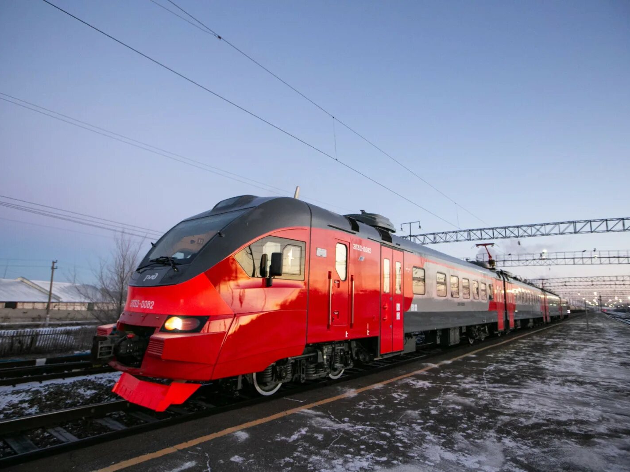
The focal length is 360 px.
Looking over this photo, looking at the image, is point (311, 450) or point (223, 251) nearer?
point (311, 450)

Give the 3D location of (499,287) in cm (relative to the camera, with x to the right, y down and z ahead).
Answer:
(945, 267, 1842)

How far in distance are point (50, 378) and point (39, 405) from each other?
193 centimetres

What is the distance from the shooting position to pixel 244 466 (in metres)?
3.64

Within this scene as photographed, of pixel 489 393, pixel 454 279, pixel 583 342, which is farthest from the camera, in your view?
pixel 583 342

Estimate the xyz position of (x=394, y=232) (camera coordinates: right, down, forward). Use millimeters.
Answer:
(2263, -104, 10235)

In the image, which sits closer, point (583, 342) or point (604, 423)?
point (604, 423)

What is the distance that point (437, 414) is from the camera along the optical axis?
5.53 m

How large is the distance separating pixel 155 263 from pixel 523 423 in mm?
6053

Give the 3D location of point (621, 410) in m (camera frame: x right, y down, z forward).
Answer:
(5.11, 2.93, 6.04)

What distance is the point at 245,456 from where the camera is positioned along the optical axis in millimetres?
3856

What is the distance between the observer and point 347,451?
4080mm

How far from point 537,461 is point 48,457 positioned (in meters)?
5.28

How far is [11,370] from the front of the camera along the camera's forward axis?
25.5 ft

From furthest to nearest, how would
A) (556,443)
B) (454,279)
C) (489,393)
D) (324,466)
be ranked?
1. (454,279)
2. (489,393)
3. (556,443)
4. (324,466)

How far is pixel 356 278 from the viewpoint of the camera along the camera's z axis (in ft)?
25.1

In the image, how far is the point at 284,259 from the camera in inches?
235

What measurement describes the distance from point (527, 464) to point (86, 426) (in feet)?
17.6

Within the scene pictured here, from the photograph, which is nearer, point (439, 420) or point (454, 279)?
point (439, 420)

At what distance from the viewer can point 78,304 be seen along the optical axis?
46.6 meters

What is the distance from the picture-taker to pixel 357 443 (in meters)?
4.31

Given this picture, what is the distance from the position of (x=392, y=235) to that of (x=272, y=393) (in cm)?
533

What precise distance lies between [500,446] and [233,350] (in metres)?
3.58
